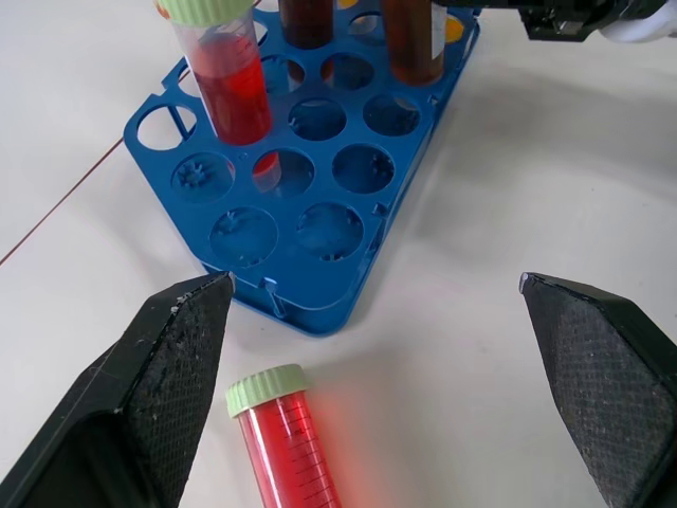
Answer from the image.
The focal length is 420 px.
Operator: Give me the depth of the point at (270, 489). Measure in millimeters. No need to be exact. Don't use digits.
Robot: One hundred forty-nine millimetres.
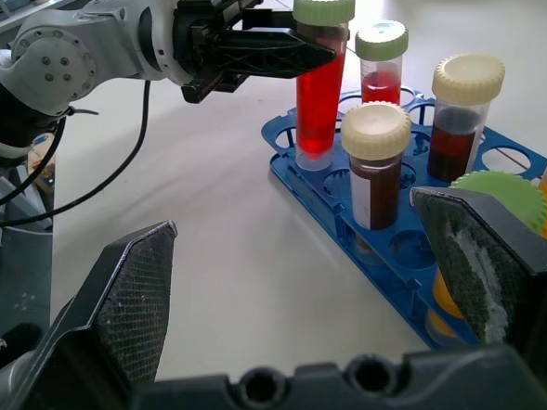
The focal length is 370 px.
Operator: Give me the depth of the red tube at (319, 84). Measure in millimeters. No need to be exact. Don't use digits.
Robot: Two hundred thirty millimetres.
